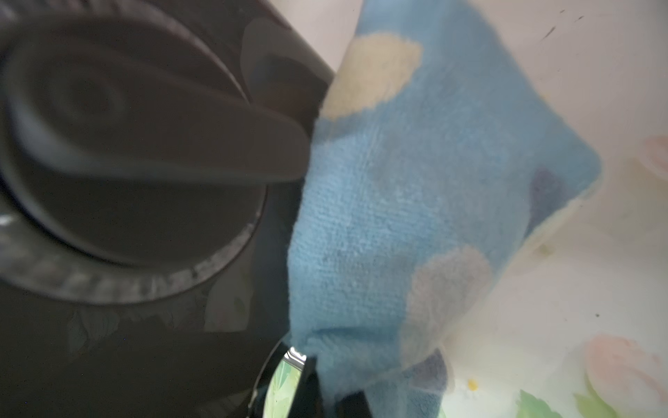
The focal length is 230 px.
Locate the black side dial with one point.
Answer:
[137, 145]

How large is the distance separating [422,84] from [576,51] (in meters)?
0.226

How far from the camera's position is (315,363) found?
2.92 inches

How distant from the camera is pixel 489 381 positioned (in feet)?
0.619

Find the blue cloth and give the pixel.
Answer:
(416, 202)

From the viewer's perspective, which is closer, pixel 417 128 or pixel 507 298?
pixel 417 128

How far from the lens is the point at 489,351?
7.52 inches

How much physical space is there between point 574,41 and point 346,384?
287 mm

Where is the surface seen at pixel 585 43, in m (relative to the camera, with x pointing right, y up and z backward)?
(0.202, 0.128, -0.184)

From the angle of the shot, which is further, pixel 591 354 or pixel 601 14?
pixel 601 14

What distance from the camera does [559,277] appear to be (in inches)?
6.81

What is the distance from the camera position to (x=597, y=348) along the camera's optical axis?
157 millimetres

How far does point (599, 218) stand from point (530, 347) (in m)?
0.099

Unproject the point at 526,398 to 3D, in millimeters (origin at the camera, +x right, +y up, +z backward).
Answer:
(149, -125, -174)

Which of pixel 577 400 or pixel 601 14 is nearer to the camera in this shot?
pixel 577 400

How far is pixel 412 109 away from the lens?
0.218 ft

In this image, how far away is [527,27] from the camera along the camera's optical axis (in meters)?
0.208

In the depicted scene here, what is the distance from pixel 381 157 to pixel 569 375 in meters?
0.217

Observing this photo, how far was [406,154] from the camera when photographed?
6.6 centimetres
